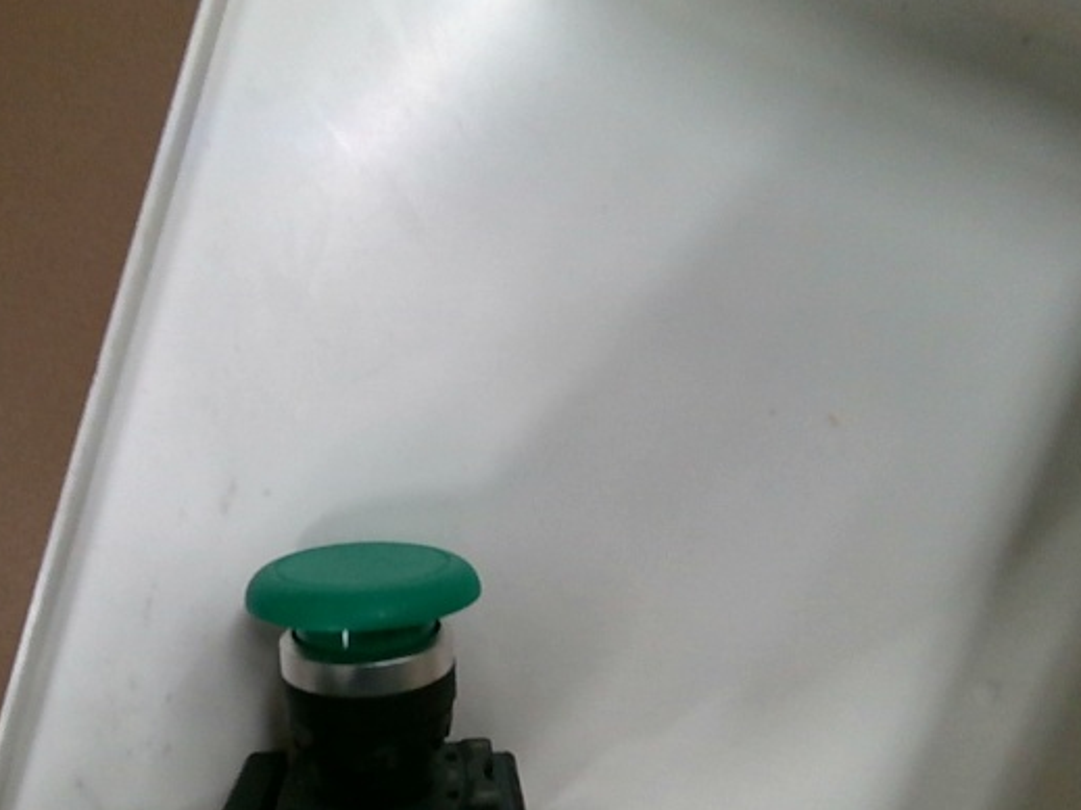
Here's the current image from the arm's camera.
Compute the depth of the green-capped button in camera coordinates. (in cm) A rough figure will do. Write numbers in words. Thirteen centimetres
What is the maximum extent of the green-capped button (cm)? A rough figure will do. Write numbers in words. Four centimetres
